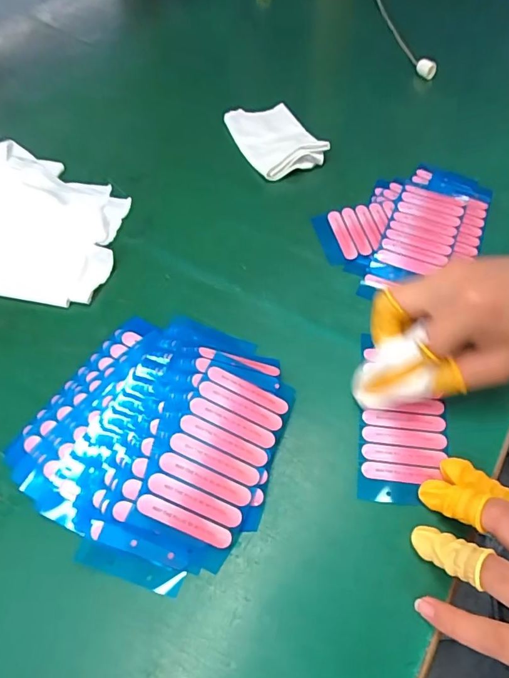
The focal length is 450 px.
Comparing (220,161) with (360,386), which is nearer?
(360,386)

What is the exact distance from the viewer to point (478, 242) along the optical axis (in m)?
0.359

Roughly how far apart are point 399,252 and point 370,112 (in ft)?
0.719

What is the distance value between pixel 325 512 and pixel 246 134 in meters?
0.352

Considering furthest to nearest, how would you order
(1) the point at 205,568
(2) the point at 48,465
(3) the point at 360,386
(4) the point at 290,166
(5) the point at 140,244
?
(4) the point at 290,166 → (5) the point at 140,244 → (3) the point at 360,386 → (2) the point at 48,465 → (1) the point at 205,568

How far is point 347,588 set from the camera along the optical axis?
0.220 meters

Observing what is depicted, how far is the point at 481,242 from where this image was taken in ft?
1.192

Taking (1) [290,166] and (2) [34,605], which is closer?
(2) [34,605]

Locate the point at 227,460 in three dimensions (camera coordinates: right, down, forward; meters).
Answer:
(-0.014, 0.068, 0.243)

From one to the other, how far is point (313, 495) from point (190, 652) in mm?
101

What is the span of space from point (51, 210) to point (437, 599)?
14.92 inches

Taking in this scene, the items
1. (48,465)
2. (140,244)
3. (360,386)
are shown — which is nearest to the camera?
(48,465)

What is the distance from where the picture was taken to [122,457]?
0.243m

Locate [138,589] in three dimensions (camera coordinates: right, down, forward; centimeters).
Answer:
(-5.9, 13.0, 22.2)

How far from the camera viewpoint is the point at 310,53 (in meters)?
0.630

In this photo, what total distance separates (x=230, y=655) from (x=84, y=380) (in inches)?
7.00

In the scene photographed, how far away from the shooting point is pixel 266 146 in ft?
1.428

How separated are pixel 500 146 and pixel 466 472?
361 mm

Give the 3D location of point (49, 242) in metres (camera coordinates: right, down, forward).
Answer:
(-0.150, -0.067, 0.362)

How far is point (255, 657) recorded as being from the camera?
0.203 meters

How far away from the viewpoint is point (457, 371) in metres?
0.253

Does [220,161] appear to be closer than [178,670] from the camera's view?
No

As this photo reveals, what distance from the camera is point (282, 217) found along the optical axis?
1.276ft
